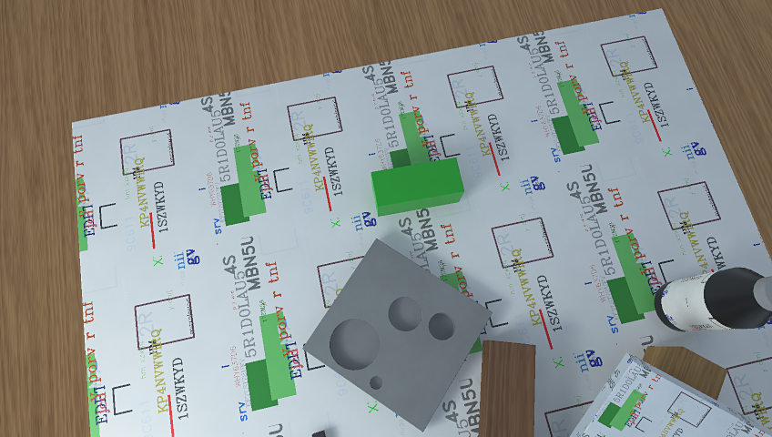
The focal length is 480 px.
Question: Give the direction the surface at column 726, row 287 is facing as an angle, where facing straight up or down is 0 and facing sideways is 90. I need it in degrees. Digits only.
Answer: 61

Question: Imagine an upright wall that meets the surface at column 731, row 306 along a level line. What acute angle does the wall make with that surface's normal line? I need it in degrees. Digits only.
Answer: 61

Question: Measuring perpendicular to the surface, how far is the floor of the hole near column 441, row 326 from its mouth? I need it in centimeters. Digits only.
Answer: 1.5

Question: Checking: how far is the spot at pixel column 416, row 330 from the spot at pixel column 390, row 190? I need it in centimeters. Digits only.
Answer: 15.8

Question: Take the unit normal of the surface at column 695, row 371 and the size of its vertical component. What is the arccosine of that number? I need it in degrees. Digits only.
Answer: 0

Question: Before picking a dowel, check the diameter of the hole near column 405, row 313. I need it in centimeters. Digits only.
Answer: 3.8

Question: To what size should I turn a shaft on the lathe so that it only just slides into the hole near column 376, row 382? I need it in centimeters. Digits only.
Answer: 1.4

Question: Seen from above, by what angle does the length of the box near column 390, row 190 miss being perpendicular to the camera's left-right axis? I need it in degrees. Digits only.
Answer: 78

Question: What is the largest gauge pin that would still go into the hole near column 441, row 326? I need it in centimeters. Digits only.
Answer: 3.0

